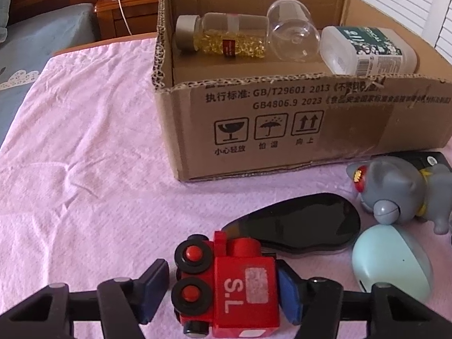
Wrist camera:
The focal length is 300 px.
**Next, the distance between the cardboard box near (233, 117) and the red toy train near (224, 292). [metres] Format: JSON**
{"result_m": 0.094}

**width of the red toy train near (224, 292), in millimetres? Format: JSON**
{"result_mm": 44}

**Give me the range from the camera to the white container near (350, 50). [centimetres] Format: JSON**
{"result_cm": 22.0}

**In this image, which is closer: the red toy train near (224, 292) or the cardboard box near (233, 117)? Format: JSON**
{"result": "red toy train"}

